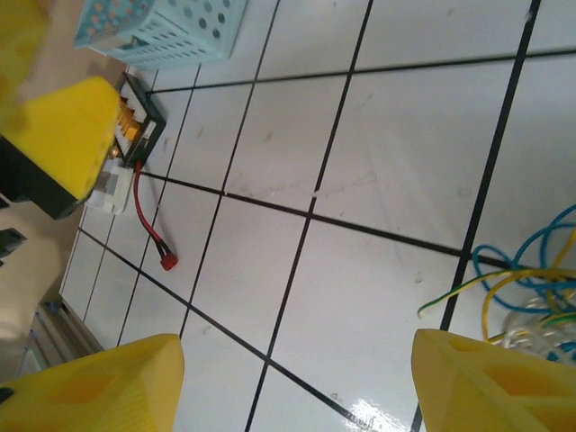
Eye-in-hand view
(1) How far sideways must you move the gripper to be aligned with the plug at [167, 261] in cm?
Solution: 11.3 left
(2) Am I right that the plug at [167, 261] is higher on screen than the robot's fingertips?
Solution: yes
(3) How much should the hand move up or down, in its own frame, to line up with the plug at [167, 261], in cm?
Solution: 10.7 down
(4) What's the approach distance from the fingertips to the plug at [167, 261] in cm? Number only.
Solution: 20.5
